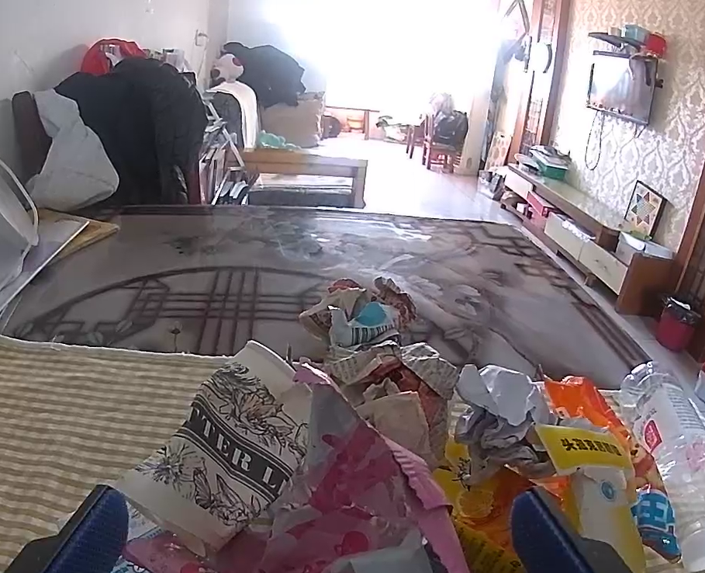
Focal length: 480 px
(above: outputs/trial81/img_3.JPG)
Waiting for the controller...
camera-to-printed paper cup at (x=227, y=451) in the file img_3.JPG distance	5.7 inches.
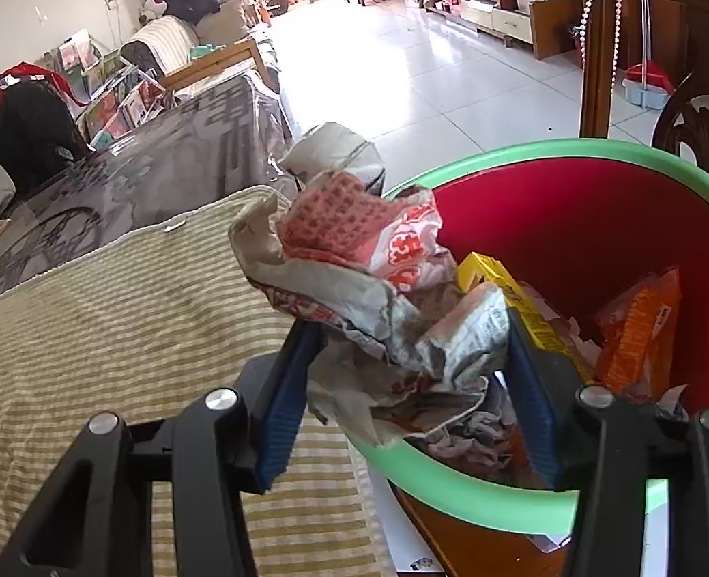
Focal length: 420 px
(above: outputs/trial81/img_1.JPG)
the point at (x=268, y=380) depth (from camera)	3.5 inches.
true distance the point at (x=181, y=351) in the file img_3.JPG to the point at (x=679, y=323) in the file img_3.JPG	99.4 inches.
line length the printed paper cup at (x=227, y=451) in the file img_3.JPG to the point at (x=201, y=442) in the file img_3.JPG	0.4 inches.
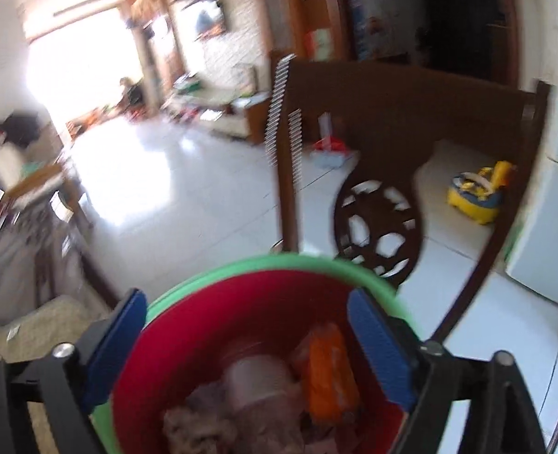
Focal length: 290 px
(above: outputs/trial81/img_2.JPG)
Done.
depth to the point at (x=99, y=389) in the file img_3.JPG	11.9 inches.
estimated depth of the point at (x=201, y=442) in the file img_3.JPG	5.7 inches.
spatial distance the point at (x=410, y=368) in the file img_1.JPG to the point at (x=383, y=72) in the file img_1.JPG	109.2 inches.
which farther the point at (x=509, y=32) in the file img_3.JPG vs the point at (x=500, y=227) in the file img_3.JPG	The point at (x=509, y=32) in the file img_3.JPG.
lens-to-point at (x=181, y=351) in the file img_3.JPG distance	14.2 inches.
